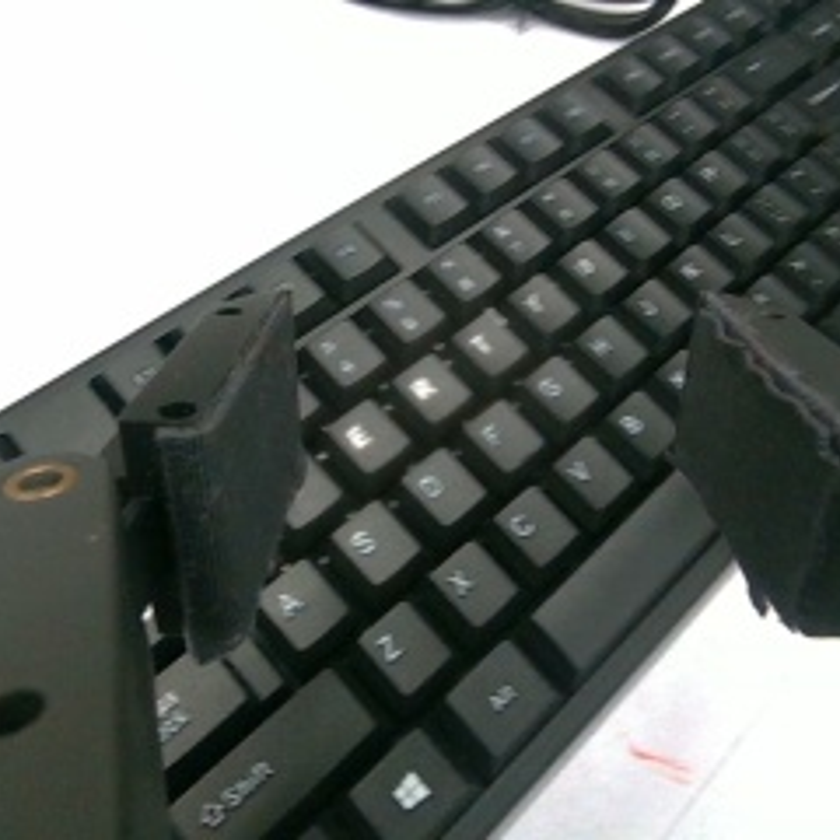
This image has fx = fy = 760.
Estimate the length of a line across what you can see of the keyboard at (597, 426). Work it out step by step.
Physical size ≈ 13.2 cm
Endpoints: (436, 155), (699, 598)
Apparent size = √((699 − 436)² + (598 − 155)²) = 515 px
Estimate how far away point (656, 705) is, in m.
0.17
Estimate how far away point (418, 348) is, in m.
0.18
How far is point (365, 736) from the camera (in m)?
0.14
